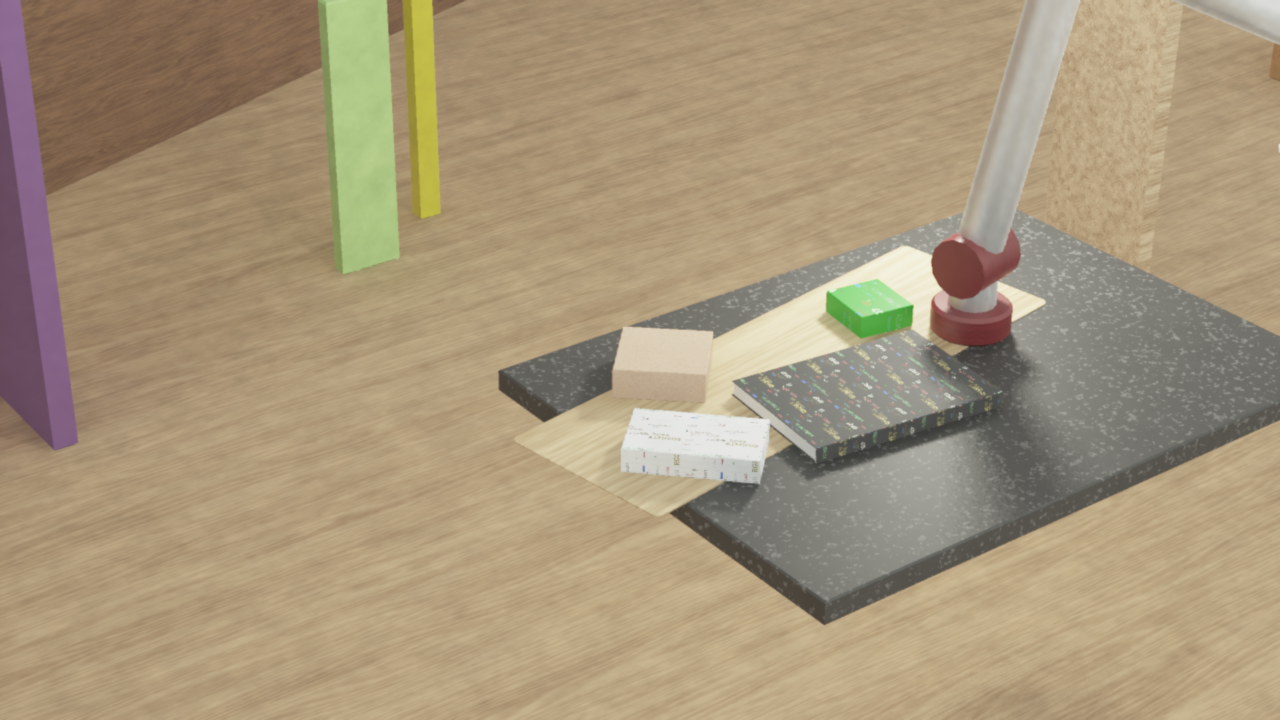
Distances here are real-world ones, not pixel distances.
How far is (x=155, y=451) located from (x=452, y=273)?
818mm

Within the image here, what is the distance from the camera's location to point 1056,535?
3.651 m

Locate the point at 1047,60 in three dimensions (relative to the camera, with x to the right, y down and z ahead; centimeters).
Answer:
(42.7, -31.4, 238.6)

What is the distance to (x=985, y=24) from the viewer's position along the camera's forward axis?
5.696 m

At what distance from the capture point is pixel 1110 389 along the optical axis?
248.9cm

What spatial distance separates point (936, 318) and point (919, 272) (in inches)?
6.51

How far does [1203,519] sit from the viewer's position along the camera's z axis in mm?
3695

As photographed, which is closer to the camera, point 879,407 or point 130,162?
point 879,407

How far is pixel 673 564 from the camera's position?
3.572 metres

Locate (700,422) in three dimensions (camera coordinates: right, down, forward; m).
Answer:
(0.063, 0.065, 2.364)

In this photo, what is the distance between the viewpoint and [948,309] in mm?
2574

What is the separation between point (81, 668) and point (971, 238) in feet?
5.065

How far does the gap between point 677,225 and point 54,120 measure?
1313 mm

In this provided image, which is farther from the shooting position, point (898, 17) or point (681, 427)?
point (898, 17)

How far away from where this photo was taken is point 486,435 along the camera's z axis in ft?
12.849

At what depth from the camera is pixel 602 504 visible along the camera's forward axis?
372.5cm

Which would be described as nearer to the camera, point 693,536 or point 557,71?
point 693,536
